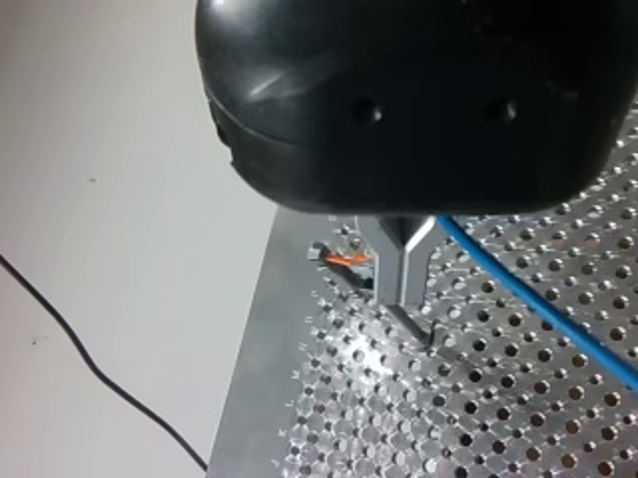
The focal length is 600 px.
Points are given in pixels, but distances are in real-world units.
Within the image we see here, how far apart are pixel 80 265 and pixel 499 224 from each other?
125.3 centimetres

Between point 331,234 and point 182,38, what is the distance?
1.346m

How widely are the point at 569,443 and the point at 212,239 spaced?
1088mm

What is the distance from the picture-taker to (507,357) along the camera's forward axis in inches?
14.83

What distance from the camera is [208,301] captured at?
1.304 meters

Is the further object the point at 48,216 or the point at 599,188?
the point at 48,216

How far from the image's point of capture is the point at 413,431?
38.2 centimetres

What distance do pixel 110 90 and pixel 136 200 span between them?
0.367 meters

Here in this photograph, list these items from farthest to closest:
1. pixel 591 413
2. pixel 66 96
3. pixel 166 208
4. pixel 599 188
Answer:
pixel 66 96 > pixel 166 208 > pixel 599 188 > pixel 591 413

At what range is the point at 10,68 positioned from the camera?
5.957 ft

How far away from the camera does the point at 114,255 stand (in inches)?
56.51

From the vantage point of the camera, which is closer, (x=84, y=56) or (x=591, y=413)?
(x=591, y=413)

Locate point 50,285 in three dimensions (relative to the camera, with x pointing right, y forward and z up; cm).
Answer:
(-62.9, 146.6, -11.1)

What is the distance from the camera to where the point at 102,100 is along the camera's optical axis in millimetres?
1650

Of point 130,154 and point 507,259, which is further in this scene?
point 130,154

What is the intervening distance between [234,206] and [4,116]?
0.809m

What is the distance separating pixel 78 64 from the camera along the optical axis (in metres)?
1.732

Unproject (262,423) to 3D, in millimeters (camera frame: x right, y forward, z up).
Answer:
(-39, 419, -127)

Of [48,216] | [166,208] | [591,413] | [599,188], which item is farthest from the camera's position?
[48,216]

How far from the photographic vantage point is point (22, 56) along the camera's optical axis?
1820mm

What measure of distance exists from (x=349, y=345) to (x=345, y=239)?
0.262ft

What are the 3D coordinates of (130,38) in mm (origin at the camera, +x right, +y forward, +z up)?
(-511, 1703, 545)

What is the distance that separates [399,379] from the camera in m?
0.399
